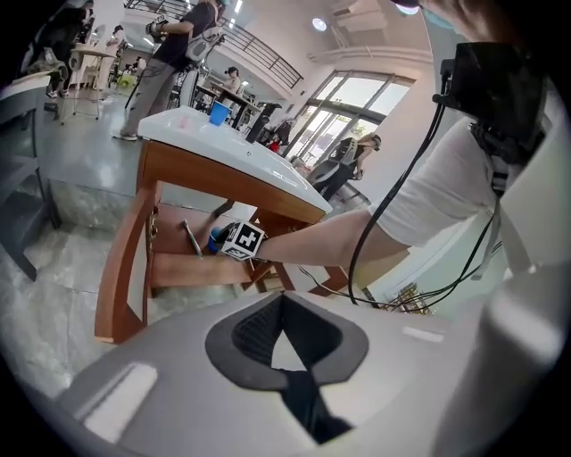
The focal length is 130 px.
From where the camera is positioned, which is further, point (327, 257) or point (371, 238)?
point (327, 257)

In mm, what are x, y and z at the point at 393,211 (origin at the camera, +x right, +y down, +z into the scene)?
(193, -27, 197)

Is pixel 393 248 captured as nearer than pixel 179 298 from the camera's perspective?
Yes

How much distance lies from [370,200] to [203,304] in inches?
103.01

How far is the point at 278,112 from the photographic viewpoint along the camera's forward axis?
4.299m

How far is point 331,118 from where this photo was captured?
3.225 meters

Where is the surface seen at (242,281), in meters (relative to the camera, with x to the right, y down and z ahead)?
(-0.250, 0.336, 0.770)

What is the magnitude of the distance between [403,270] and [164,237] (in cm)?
269.3

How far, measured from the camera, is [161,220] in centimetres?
39.0

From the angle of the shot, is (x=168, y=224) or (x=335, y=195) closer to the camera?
(x=168, y=224)

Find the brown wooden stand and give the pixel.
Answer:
(126, 260)

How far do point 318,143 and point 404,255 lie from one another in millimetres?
3494

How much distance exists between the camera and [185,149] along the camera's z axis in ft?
0.601

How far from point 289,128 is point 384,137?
3.146 m

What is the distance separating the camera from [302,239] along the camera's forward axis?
291mm

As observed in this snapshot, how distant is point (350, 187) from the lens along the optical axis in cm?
213.3

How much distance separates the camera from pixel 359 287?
6.541 ft

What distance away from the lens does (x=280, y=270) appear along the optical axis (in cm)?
63.0
